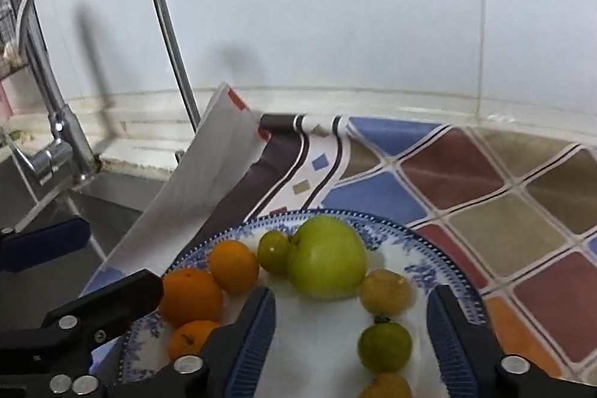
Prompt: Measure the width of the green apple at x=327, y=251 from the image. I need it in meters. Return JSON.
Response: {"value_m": 0.046}

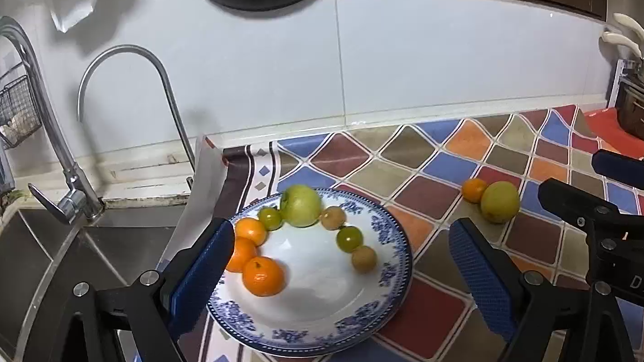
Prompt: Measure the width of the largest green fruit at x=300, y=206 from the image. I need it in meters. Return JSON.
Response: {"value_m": 0.047}

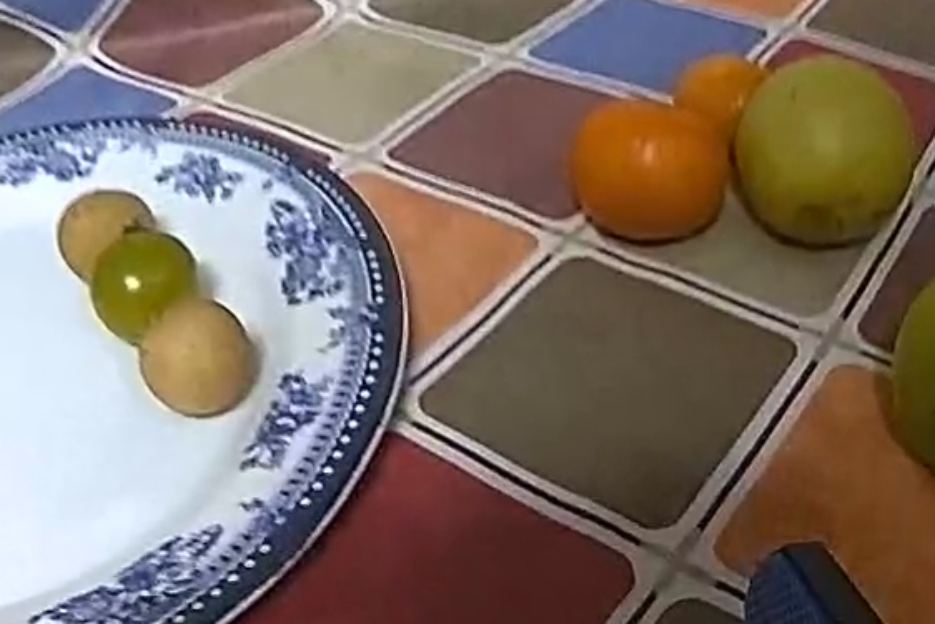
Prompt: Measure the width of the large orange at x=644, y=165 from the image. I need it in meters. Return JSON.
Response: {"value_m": 0.041}

